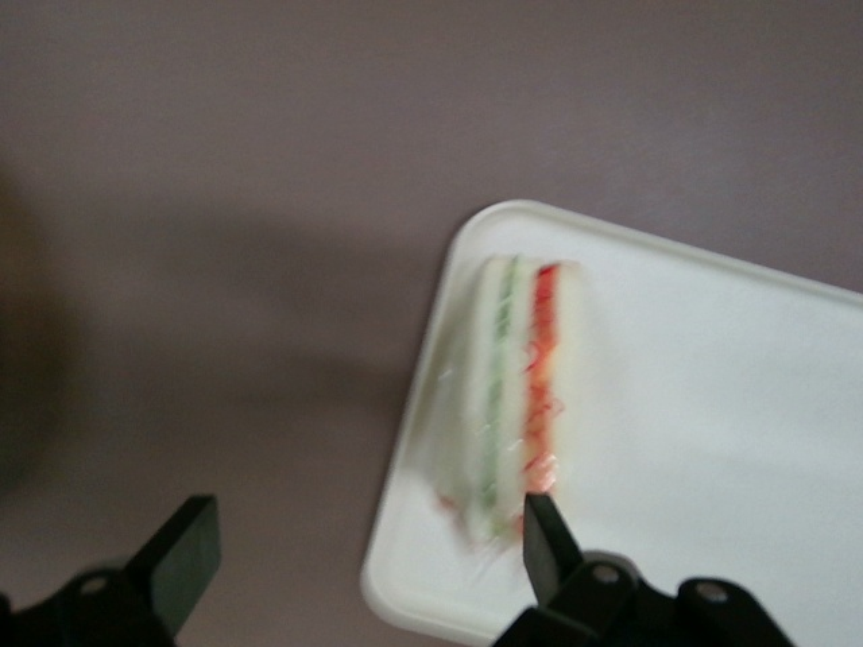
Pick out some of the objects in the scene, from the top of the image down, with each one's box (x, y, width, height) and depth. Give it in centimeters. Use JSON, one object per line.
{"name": "white tray", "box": [363, 201, 500, 446], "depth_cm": 30.2}
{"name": "wrapped sandwich", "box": [438, 257, 142, 286], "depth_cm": 24.1}

